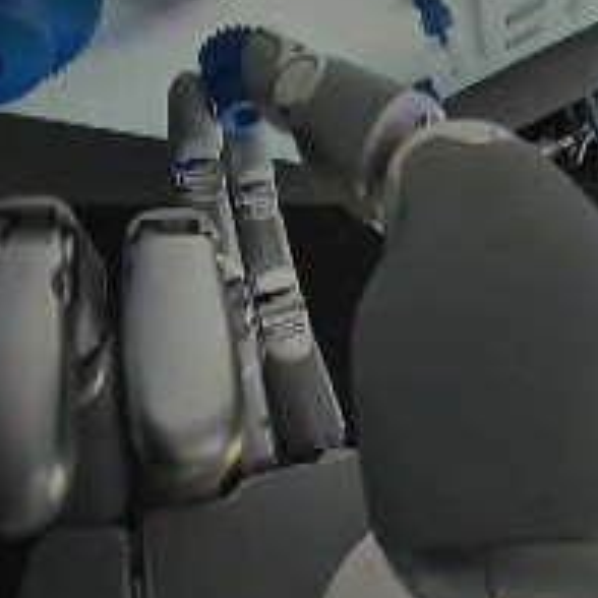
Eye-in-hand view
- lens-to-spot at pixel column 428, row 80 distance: 24.7 centimetres.
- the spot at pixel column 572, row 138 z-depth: 120.2 centimetres.
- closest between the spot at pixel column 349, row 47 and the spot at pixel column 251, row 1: The spot at pixel column 251, row 1.
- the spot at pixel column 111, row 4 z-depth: 10.3 centimetres.
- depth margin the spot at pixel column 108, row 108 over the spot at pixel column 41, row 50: 7.4 centimetres.
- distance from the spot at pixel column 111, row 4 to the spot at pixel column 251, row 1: 4.8 centimetres.
